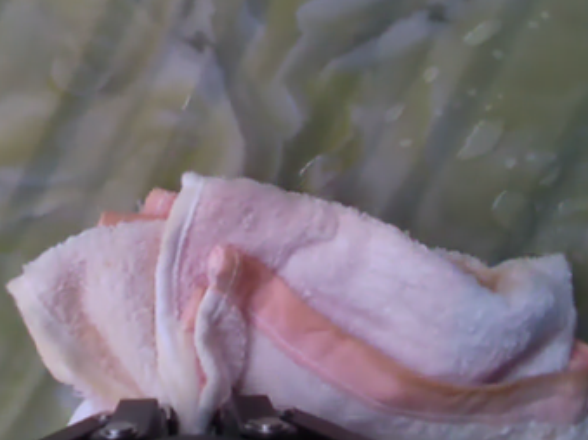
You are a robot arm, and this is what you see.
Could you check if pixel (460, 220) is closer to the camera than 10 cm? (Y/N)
N
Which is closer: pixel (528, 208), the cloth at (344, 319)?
The cloth at (344, 319)
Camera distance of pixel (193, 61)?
26.7 cm
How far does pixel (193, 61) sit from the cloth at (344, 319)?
11.0 cm
